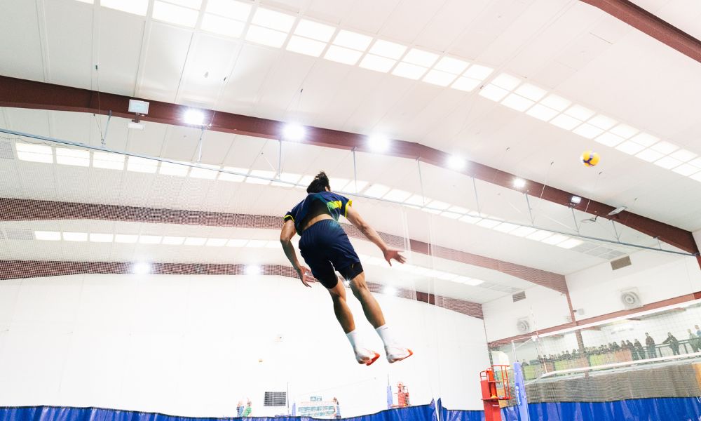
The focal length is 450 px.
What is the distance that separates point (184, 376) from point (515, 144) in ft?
34.3

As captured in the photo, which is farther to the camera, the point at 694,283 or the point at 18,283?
the point at 694,283

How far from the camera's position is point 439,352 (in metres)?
8.76

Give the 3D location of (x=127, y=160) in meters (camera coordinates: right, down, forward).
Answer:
(-4.38, -0.98, 8.86)

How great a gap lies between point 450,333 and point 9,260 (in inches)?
369

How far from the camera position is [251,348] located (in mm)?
13047

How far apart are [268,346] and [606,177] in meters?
10.2

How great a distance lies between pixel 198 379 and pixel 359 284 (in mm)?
11784

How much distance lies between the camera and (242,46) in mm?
7133

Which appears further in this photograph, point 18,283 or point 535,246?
point 535,246

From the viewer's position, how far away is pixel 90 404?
10992 millimetres

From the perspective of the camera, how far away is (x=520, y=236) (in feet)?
40.9

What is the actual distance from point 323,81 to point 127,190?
4692mm

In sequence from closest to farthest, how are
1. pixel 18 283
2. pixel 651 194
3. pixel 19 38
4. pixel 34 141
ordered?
pixel 19 38
pixel 34 141
pixel 18 283
pixel 651 194

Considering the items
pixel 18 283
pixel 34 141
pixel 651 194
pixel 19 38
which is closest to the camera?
pixel 19 38

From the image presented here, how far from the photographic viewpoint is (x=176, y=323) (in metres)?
12.4

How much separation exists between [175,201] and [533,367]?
8.81 m

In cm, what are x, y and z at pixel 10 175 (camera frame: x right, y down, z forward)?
(-615, -63, 818)

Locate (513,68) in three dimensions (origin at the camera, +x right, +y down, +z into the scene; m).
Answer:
(2.89, -2.52, 8.00)

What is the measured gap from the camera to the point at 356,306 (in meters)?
14.5

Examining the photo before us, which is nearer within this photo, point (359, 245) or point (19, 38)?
point (19, 38)

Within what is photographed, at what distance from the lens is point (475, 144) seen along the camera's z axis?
33.4 ft

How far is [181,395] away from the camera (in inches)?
486
